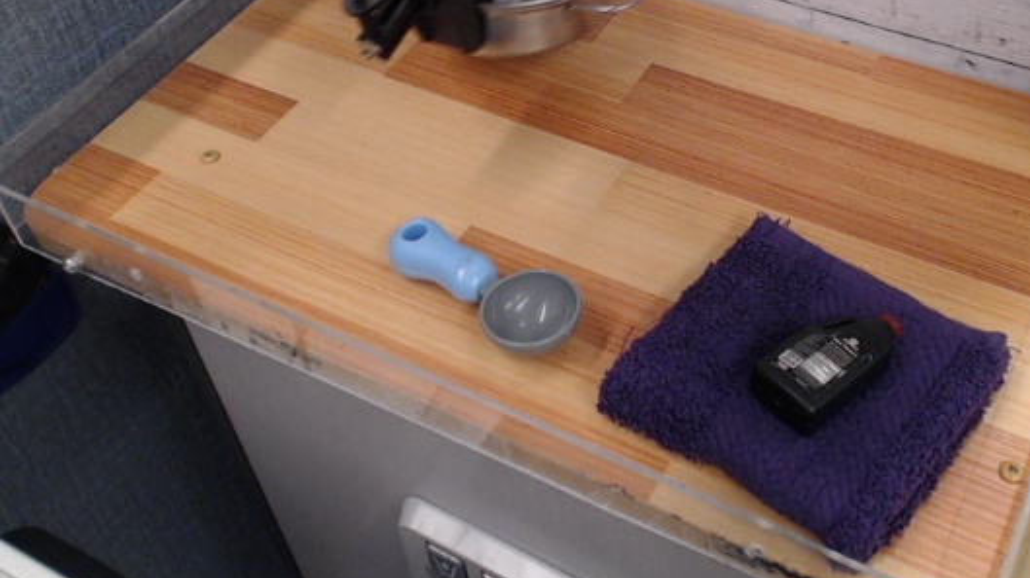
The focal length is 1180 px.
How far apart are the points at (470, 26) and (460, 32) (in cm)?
0.6
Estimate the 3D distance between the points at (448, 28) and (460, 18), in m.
0.018
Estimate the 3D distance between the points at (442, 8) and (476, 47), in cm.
3.4
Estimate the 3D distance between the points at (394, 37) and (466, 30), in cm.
3.9
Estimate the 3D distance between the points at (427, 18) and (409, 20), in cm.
3.4
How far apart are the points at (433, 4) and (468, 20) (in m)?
0.020
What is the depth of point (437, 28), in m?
0.480
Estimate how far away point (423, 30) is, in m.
0.482
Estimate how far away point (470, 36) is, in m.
0.472
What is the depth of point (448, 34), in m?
0.480
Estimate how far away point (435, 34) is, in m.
0.485
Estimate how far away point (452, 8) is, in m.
0.452
